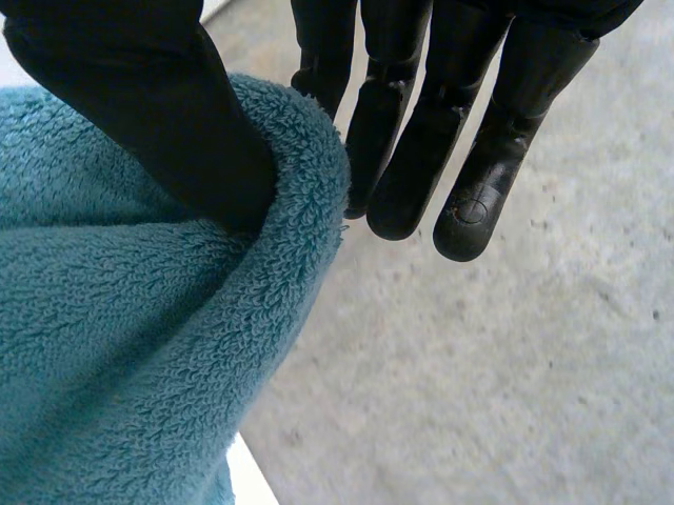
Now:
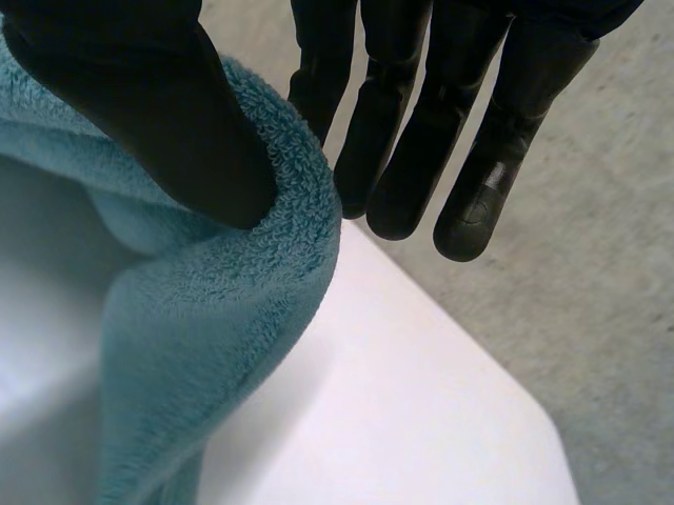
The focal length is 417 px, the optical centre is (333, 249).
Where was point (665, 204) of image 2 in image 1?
out of view
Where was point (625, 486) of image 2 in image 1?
out of view
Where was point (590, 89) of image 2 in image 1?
[496, 395]
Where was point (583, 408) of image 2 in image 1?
out of view
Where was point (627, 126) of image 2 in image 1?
[528, 439]
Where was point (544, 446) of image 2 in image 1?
out of view
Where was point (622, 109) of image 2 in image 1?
[524, 422]
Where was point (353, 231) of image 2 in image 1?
[254, 482]
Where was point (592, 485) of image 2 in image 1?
out of view
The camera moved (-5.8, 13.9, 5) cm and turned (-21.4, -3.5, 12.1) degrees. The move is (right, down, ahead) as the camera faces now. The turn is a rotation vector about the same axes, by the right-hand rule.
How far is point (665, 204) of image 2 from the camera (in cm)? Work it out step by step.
Match in image 1: out of view, so can't triangulate
Depth by eye ≈ 53.9 cm
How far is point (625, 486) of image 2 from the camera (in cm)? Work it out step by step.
Match in image 1: out of view, so can't triangulate
Depth by eye ≈ 62.7 cm
